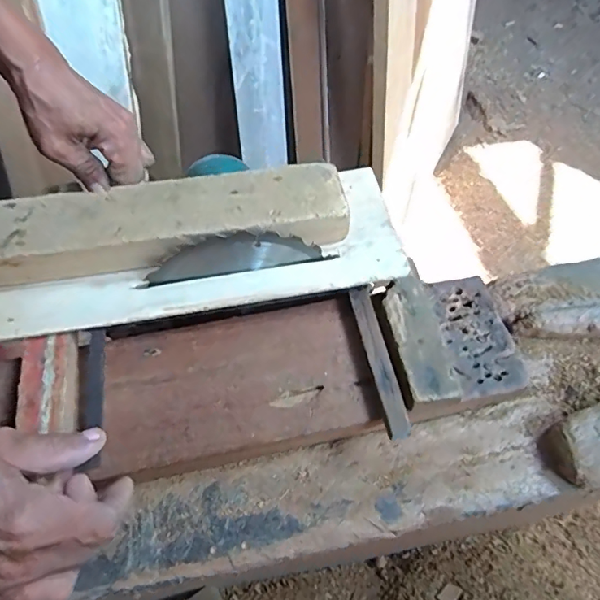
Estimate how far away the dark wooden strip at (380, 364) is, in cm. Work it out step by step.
Edge pixels: (357, 288), (403, 439)
Actual span ≈ 12.2 cm
Span in the image = √((403 − 357)² + (439 − 288)²) = 158 px
Focal length ≈ 490 px
Depth = focal length × actual span ÷ span in the image = 490 × 12.2 ÷ 158 = 37.8 cm
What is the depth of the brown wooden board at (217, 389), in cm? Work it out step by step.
Edge pixels: (88, 473), (382, 415)
Actual span ≈ 23.2 cm
Span in the image = √((382 − 88)² + (473 − 415)²) = 300 px
Depth = focal length × actual span ÷ span in the image = 490 × 23.2 ÷ 300 = 37.9 cm
